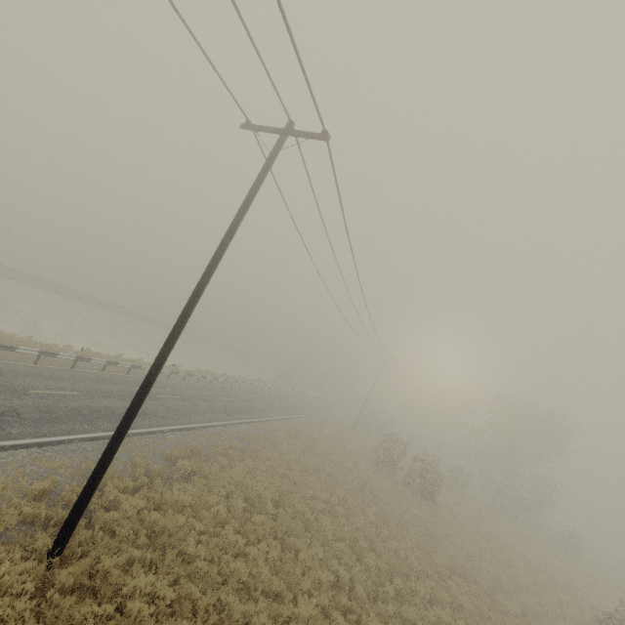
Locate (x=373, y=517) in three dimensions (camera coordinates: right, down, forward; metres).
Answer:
(3.35, 11.24, 17.17)

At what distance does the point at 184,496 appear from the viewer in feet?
36.6

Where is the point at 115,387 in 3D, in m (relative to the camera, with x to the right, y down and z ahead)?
(-11.64, 4.42, 18.48)

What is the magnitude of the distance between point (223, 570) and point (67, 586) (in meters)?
3.95

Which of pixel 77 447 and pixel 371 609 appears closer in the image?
pixel 371 609

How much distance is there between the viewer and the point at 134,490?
10.8m

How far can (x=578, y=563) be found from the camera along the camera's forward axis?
28.9 meters

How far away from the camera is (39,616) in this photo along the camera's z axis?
19.9 ft

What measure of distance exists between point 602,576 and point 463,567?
76.6 feet

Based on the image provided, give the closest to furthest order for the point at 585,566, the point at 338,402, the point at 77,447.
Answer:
the point at 77,447 → the point at 585,566 → the point at 338,402

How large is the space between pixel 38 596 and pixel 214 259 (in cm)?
810

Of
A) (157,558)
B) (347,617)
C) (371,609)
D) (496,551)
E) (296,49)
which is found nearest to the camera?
(296,49)

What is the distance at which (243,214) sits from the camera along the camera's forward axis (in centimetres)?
828

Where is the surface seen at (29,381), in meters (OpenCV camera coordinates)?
(-12.96, 3.16, 14.33)

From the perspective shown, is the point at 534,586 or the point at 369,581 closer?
the point at 369,581

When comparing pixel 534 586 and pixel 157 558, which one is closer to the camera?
pixel 157 558

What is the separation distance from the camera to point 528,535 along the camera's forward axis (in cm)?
3039

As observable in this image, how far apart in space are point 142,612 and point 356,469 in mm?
22022

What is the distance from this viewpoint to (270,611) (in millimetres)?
8133
